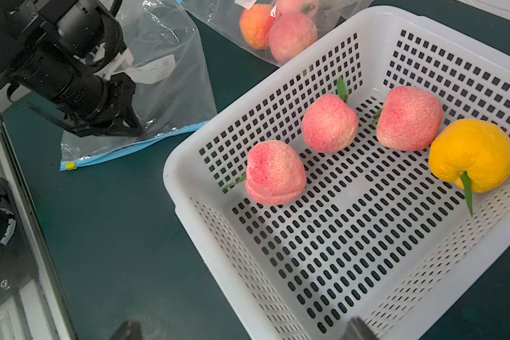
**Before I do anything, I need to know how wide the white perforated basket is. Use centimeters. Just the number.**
35.6

